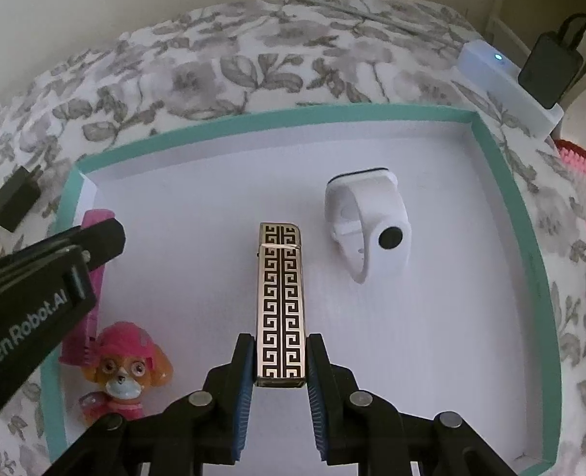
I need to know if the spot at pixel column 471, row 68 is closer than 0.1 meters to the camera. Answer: no
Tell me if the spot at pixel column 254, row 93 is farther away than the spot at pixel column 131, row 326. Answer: yes
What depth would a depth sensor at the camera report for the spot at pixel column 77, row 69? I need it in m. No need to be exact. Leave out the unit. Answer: 0.29
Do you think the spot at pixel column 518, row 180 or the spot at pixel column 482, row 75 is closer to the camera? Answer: spot at pixel column 518, row 180
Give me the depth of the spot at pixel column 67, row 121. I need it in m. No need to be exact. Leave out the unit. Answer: 0.24
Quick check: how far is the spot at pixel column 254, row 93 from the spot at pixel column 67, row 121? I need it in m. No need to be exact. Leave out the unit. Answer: 0.22
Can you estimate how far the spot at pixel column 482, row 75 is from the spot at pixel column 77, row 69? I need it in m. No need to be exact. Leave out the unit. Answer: 0.50
